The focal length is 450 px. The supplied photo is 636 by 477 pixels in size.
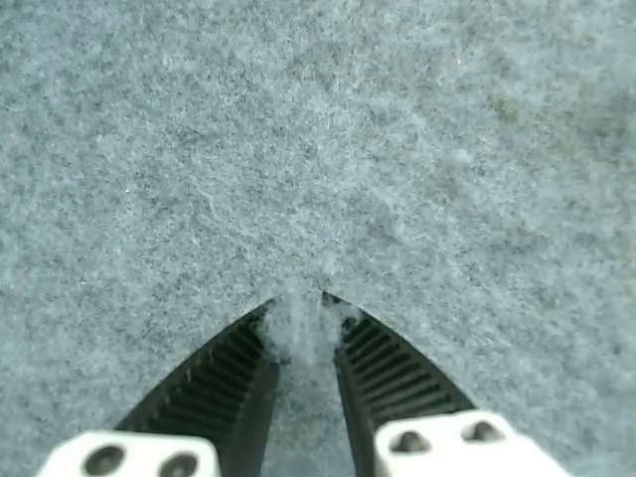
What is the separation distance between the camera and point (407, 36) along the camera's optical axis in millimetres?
138

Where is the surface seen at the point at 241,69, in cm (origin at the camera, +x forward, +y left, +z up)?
(14.3, 2.4, 5.4)

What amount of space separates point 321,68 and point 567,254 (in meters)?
0.09

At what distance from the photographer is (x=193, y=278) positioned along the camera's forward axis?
0.14 metres

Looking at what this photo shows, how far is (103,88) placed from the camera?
5.88 inches

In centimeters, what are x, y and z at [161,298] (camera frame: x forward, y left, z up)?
(14.3, 5.0, -1.9)

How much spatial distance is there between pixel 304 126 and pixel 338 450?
98mm

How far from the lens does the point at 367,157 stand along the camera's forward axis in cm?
13.7

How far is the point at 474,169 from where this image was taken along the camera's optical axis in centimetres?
13.3

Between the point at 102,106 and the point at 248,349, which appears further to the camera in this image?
the point at 102,106

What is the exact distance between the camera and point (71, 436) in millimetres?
144

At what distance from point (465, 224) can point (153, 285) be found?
0.10 metres

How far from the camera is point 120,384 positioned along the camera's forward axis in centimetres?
14.3

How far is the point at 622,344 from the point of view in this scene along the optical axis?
126mm

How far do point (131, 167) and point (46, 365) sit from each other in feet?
0.23

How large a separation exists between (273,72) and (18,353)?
0.406 ft

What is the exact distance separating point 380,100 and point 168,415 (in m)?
0.10

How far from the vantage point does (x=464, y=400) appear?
0.09m

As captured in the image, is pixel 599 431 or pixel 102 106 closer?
pixel 599 431

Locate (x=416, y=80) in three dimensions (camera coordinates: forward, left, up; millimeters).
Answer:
(136, -30, 48)
